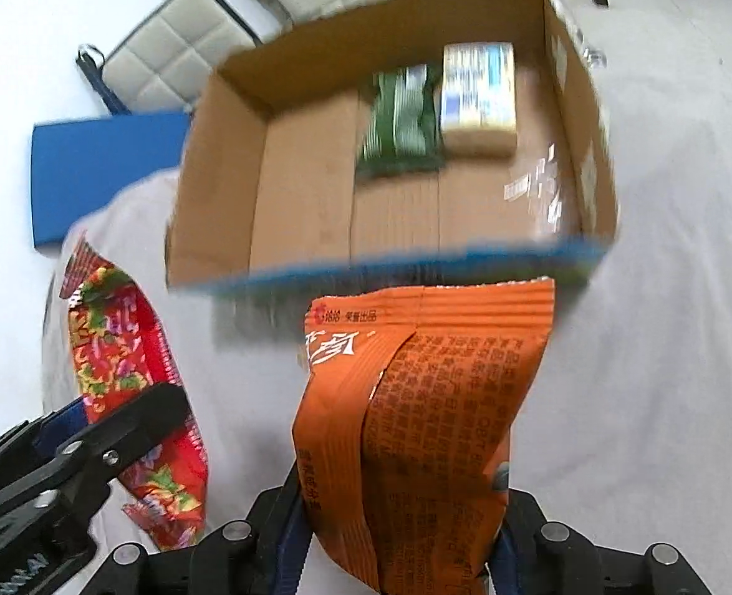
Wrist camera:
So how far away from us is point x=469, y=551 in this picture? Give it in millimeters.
70mm
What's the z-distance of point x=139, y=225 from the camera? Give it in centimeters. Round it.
49cm
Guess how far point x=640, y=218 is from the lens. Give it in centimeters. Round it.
24cm
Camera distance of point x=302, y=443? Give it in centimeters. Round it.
8cm
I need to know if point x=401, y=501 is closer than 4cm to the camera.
no
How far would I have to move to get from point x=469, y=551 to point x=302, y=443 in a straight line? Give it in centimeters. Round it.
5cm
